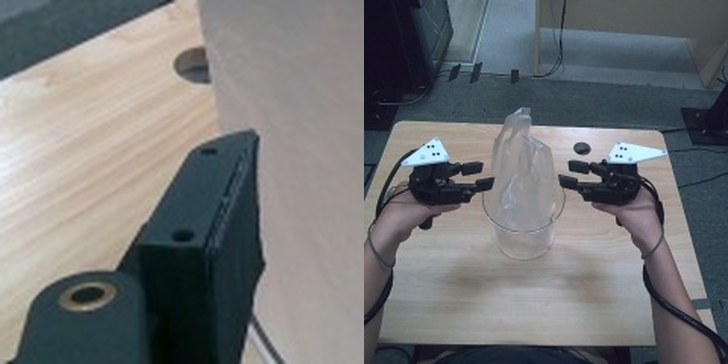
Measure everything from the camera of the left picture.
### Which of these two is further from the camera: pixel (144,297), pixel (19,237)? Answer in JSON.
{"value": "pixel (19,237)"}

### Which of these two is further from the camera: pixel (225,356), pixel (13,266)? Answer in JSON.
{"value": "pixel (13,266)"}

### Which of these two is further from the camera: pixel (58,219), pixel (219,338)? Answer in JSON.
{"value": "pixel (58,219)"}

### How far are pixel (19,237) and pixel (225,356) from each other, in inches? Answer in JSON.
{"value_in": 12.2}

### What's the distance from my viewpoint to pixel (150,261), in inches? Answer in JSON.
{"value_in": 2.9}

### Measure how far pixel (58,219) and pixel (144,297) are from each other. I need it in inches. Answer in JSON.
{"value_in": 12.5}

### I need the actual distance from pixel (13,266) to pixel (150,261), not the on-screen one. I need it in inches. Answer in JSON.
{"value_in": 11.8}

